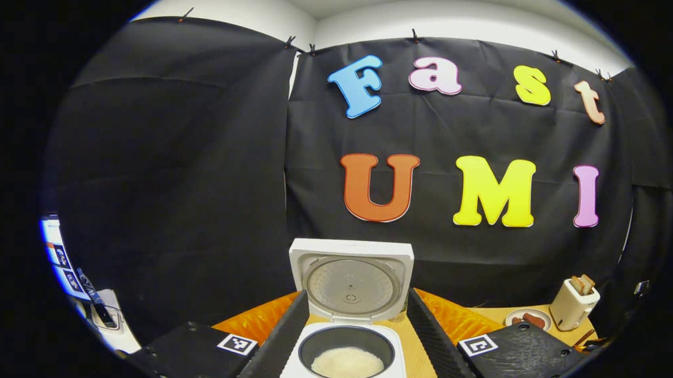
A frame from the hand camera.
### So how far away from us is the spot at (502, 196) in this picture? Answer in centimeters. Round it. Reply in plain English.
Roughly 60 cm from the viewpoint.

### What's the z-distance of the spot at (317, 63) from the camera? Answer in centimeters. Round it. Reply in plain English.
Its depth is about 94 cm.

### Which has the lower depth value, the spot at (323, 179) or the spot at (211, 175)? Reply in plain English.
Looks like the spot at (211, 175).

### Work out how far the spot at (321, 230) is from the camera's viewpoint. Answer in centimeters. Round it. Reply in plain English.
Maybe 87 cm.

